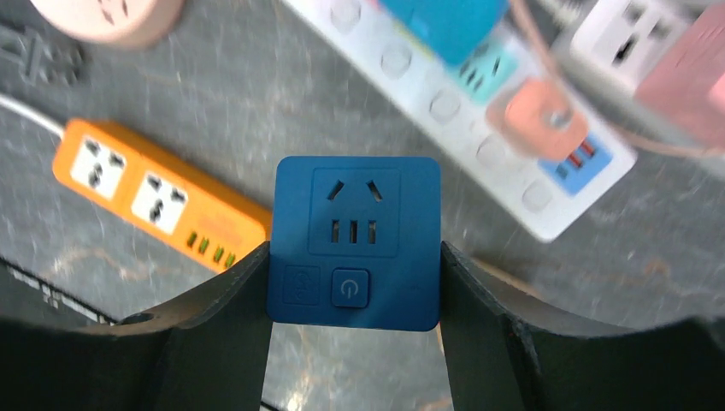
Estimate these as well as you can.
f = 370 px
**Does the blue square plug adapter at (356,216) fall short of being as far from the camera as the white power strip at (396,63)? Format: JSON**
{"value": "yes"}

**Is `depth(the white power strip) - depth(the blue square plug adapter)` negative or positive? Format: JSON**
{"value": "positive"}

